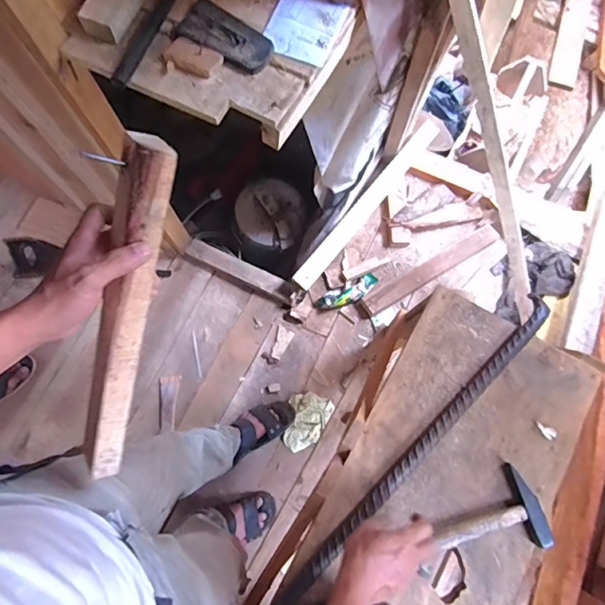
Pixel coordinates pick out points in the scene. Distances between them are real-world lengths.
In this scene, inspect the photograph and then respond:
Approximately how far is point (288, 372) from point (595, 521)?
86.6cm

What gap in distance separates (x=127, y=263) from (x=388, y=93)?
96.3 centimetres

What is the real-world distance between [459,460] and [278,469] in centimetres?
68.6

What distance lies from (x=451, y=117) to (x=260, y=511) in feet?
4.696

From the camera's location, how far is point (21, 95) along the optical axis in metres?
0.881

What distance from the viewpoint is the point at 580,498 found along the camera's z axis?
3.753 ft

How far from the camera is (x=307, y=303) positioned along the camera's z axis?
55.83 inches

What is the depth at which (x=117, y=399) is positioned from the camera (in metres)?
0.512

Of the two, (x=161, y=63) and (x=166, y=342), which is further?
(x=166, y=342)

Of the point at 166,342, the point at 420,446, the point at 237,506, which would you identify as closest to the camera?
the point at 420,446

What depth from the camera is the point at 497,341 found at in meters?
0.746

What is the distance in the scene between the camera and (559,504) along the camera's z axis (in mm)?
1172

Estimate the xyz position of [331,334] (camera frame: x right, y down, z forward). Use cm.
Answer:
(8.6, 9.6, 140.1)

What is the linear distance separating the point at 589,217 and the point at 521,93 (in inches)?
24.48

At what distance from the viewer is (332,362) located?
4.482ft

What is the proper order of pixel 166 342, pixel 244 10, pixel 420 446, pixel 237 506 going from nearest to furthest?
pixel 420 446 < pixel 244 10 < pixel 237 506 < pixel 166 342

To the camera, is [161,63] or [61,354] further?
[61,354]

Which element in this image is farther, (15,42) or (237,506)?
(237,506)

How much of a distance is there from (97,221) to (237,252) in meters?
1.275

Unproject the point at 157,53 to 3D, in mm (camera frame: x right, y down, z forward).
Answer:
(-218, -372, 725)

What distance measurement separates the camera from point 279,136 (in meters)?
0.733

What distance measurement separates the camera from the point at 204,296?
144.6 cm

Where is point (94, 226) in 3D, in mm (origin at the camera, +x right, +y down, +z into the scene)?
(-194, -71, 447)
